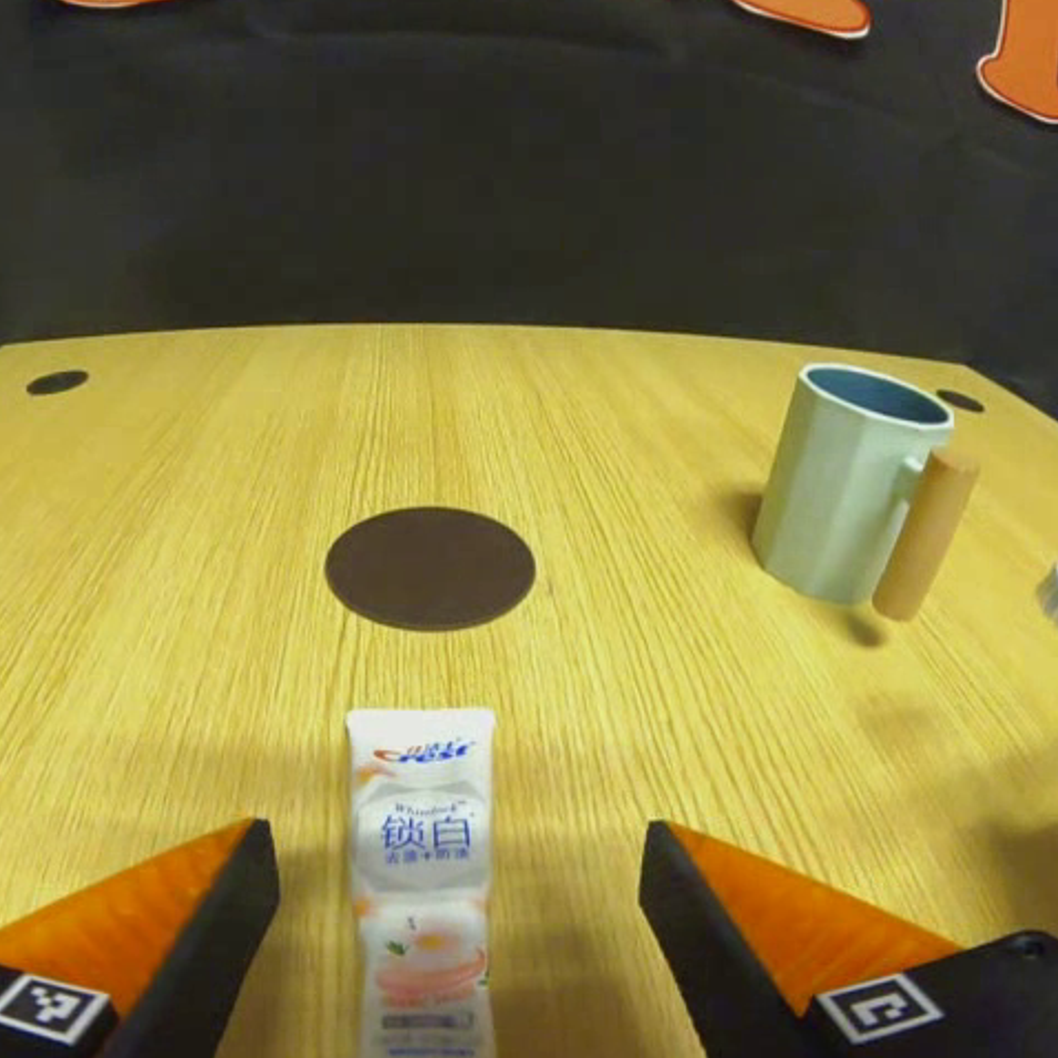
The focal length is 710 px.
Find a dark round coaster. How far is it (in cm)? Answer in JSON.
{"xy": [432, 567], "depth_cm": 34.0}
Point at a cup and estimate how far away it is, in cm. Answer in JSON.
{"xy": [853, 479], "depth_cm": 27.2}
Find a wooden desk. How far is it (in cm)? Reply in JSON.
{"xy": [36, 671], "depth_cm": 26.7}
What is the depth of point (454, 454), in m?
0.45
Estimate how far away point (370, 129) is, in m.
0.53
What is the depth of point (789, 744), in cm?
24.1
